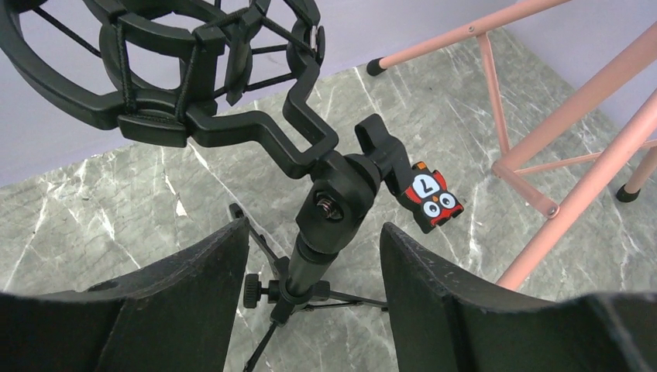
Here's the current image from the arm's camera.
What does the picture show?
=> A black stand with a round, shock-mount-like holder stands on a grey marbled floor between two dark gripper fingers, with a red owl-like item and pink legs nearby.
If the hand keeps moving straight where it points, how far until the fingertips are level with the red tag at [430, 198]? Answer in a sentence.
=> Projected onto the approach axis, the distance from the fingertips to the red tag at [430, 198] comes to 5.2 inches.
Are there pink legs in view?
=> Yes, at the right.
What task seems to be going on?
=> The gripper seems to be reaching toward a black stand with a round holder on top.
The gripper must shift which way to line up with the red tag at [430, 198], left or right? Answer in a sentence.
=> In the photo, the red tag at [430, 198] is found to the right of the gripper.
